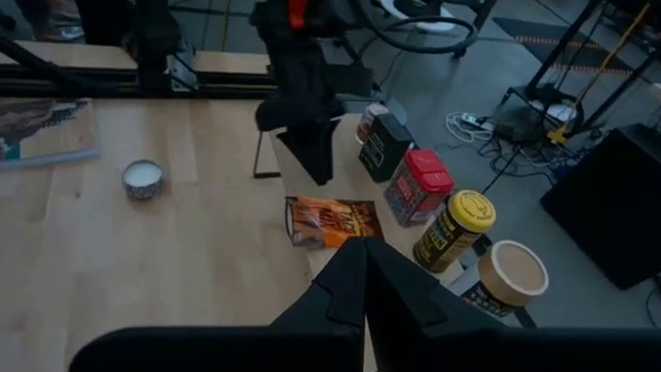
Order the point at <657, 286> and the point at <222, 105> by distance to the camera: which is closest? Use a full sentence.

Looking at the point at <657, 286> and the point at <222, 105>, what sits nearer the lens is the point at <222, 105>.

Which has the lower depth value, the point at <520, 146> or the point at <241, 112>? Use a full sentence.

Of the point at <520, 146> and the point at <241, 112>, the one in front from the camera's view is the point at <241, 112>.

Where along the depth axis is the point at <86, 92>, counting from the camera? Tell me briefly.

The point at <86, 92> sits 0.69 m from the camera.

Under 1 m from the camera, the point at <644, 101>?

No

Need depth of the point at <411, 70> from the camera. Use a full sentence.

Looking through the camera, the point at <411, 70> is about 2.75 m away.

